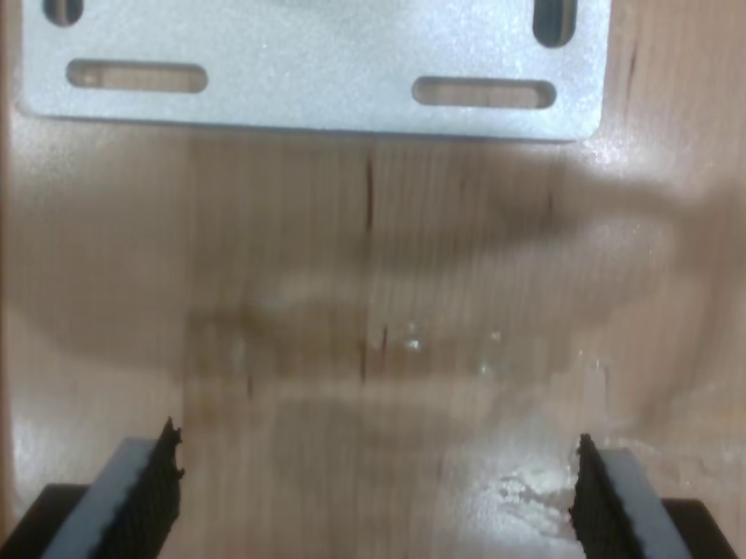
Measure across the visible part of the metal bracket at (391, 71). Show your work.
Physical span ≈ 12.2 cm
Edge pixels: (22, 71), (604, 71)
Span in pixels = 604 − 22 = 582 px
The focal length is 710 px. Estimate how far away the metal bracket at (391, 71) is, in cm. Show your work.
Distance from the camera = focal length × physical span / span in pixels = 710 × 12.2 / 582 = 14.9 cm
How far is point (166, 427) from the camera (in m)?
0.164
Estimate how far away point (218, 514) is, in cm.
17.1
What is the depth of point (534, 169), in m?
0.157
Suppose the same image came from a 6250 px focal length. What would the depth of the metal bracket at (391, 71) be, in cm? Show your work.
Distance from the camera = focal length × physical span / span in pixels = 6250 × 12.2 / 582 = 131.0 cm
